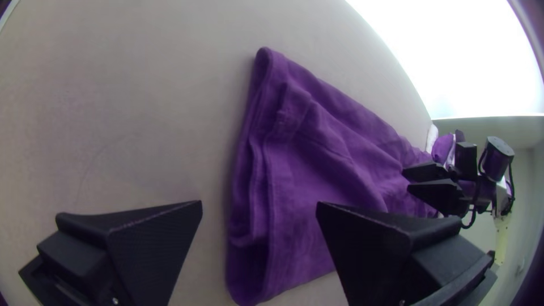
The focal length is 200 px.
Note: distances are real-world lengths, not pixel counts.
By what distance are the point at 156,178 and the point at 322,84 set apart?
150 mm

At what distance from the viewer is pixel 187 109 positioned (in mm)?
112

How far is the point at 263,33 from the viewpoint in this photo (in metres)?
0.141

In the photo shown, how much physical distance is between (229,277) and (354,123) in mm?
186

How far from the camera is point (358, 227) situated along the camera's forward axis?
67mm

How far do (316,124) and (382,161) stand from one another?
0.143 meters

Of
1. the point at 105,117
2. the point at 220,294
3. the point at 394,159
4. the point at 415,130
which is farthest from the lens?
the point at 415,130

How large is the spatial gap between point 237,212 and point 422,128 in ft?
2.050

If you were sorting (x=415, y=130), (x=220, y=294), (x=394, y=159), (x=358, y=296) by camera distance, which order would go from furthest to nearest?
(x=415, y=130), (x=394, y=159), (x=220, y=294), (x=358, y=296)

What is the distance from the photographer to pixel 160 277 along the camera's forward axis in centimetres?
6.1

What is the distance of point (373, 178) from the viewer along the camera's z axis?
0.656ft

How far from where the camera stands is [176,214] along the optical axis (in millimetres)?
76

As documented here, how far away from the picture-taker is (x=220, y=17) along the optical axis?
0.398 feet

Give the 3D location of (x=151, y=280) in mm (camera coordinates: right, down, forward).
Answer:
(-40, 47, 55)

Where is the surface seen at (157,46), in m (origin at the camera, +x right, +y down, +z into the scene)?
(-0.065, -0.072, 0.100)

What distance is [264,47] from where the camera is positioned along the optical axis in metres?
0.129

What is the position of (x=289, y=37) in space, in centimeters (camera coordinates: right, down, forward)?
(2.9, -11.2, 15.6)

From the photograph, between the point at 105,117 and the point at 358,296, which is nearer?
the point at 358,296

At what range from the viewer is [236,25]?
12.8cm

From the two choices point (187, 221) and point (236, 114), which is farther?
point (236, 114)

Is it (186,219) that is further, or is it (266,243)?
(266,243)

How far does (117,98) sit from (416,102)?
647 mm

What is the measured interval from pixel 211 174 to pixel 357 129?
15.9 centimetres
